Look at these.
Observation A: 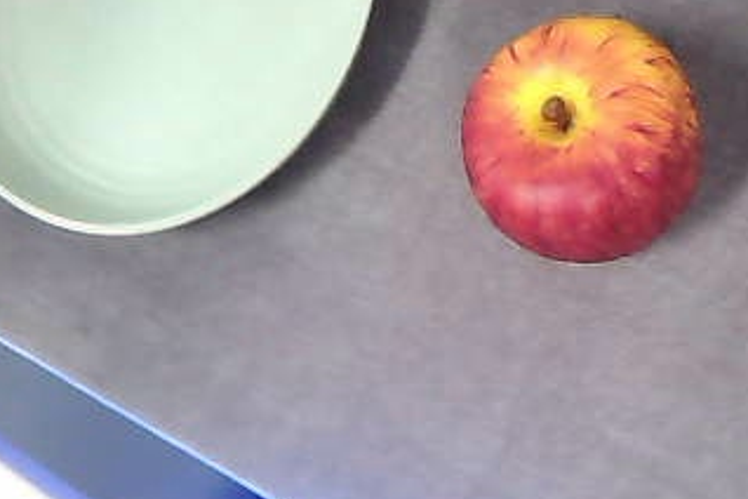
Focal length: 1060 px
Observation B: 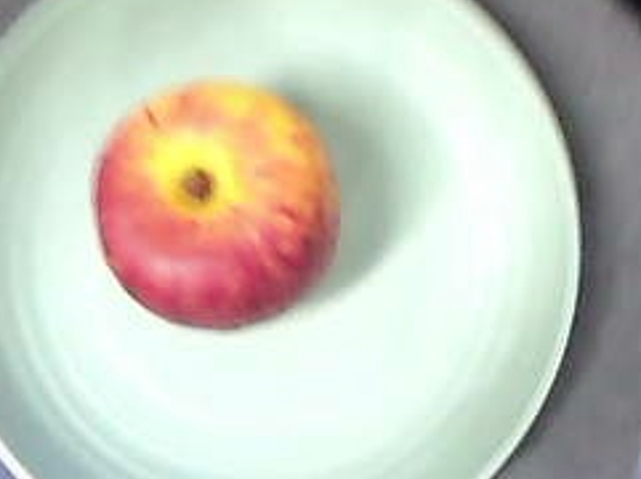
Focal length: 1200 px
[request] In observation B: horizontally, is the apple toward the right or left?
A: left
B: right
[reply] A
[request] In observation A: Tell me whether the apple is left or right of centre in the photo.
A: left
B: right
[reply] B
